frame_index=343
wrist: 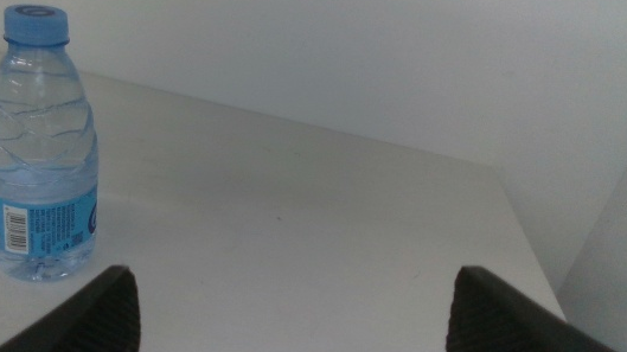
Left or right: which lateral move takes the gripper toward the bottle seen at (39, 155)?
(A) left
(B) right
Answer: (A)
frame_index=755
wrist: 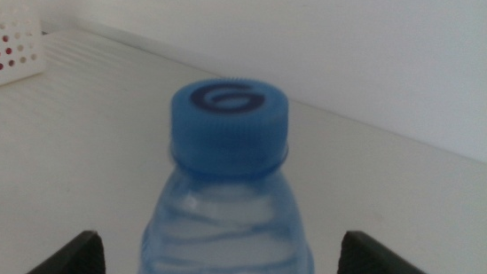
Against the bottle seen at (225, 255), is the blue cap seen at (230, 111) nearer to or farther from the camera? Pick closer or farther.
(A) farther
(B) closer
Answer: (A)
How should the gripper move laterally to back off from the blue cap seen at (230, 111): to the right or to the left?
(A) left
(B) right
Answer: (A)
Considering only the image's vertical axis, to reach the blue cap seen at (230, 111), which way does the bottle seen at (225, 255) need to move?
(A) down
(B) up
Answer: (B)
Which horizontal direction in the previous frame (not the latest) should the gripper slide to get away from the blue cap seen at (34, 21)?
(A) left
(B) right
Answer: (B)
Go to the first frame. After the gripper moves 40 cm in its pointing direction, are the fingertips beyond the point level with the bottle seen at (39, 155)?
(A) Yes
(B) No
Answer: (A)
